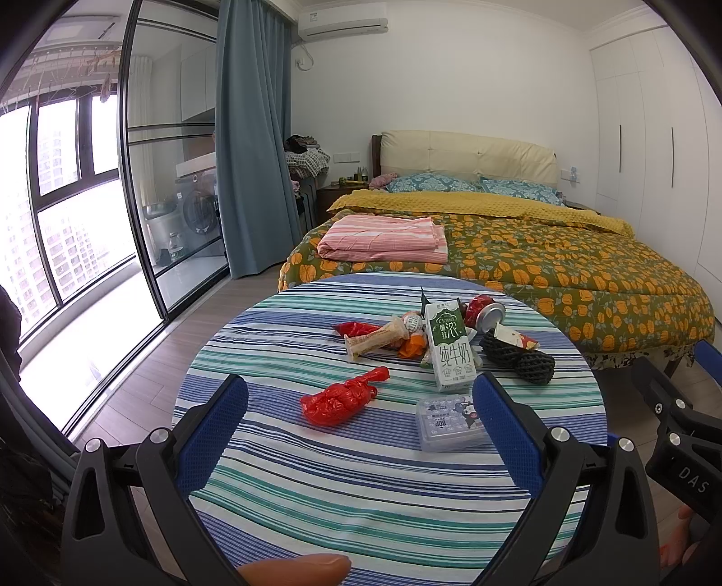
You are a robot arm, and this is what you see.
Query: how far is it the spot at (440,500) to the green-and-white milk carton at (449,345)
Give it in metres. Answer in JSON.
Result: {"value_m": 0.193}
Query: Find the bed and give the pixel. Answer in JSON.
Result: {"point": [519, 253]}
Query: Quick check: how far is the spot at (490,235) from the spot at (458,128) (metres)? Answer in JSON.
Result: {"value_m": 1.788}
Query: Where in the image can you see a round striped table? Answer in JSON.
Result: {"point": [370, 487]}
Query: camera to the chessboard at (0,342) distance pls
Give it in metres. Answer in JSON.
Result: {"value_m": null}
Query: Locate a crumpled red bag and estimate the distance from the camera (metres). Answer in JSON.
Result: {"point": [340, 399], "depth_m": 0.307}
Query: I'd like the distance from the camera to the spot at (519,245). Give it in metres. Answer in JSON.
Result: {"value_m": 0.823}
